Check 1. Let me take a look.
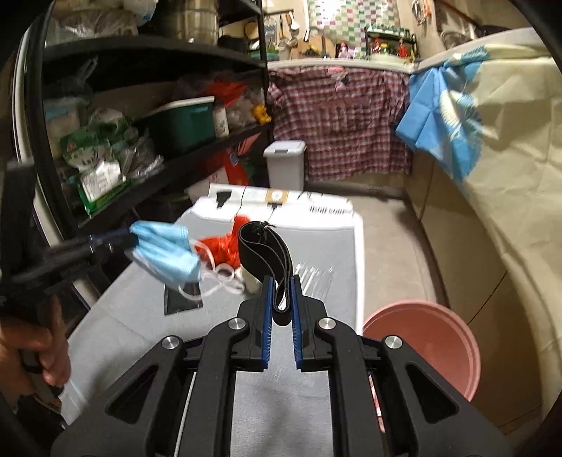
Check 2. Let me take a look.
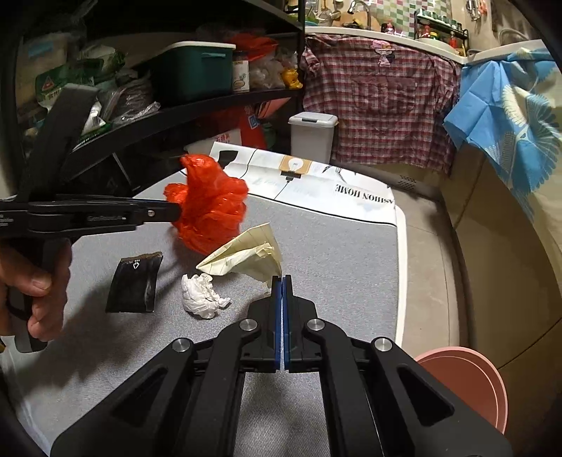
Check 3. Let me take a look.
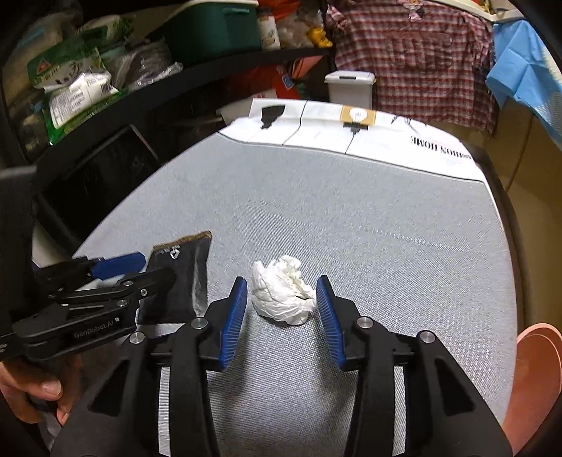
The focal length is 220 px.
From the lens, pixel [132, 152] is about 36.8 centimeters away.
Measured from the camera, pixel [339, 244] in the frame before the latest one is 27.1 centimeters away.
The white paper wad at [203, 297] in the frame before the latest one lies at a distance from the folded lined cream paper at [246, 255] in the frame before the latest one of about 10.3 centimeters.
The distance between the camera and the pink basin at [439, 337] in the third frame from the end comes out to 29.9 centimeters.
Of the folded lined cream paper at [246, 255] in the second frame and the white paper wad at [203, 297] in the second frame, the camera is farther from the white paper wad.
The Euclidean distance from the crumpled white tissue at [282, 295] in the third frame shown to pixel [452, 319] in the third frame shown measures 12.1 centimeters.
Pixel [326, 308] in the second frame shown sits 19.9 centimeters from the camera.
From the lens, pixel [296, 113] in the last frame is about 34.4 centimeters away.
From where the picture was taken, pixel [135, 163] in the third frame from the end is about 44.3 centimeters away.
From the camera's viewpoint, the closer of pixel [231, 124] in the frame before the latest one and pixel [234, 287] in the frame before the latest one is pixel [234, 287] in the frame before the latest one.
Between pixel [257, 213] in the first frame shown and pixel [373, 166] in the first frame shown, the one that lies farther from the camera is pixel [373, 166] in the first frame shown.
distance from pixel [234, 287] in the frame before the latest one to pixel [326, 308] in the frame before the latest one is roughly 9.9 centimeters
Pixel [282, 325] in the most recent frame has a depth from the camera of 13.3 centimeters.
